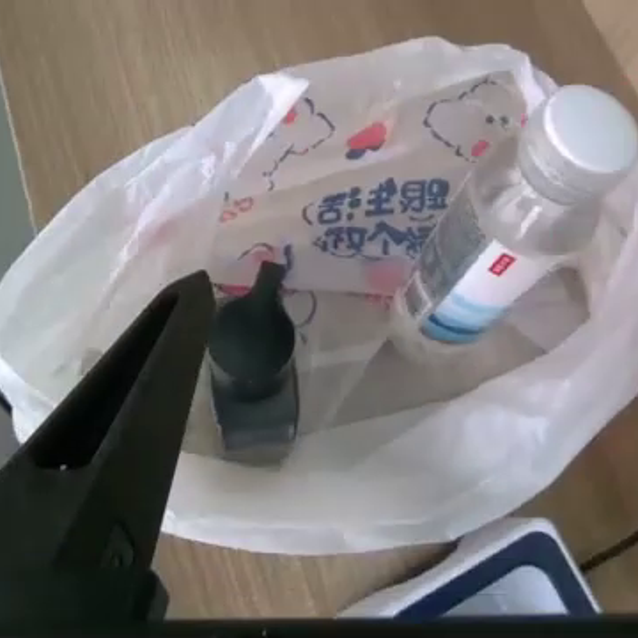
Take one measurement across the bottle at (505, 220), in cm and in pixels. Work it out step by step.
Physical size: about 5.3 cm
Endpoints: (468, 179), (549, 268)
Size in the image = sqrt((549 - 468)^2 + (268 - 179)^2) = 120 px
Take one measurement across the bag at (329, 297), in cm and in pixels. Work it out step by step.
Physical size: about 23.1 cm
Endpoints: (214, 111), (472, 528)
Size in the image = sqrt((472 - 214)^2 + (528 - 111)^2) = 490 px
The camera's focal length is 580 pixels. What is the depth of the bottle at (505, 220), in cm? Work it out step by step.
Distance = focal length * physical size / size in the image = 580 * 5.3 / 120 = 25.6 cm
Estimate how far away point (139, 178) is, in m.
0.24
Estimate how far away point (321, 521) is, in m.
0.27
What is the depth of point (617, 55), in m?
0.47
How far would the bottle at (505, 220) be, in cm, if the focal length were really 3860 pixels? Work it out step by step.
Distance = focal length * physical size / size in the image = 3860 * 5.3 / 120 = 170.5 cm
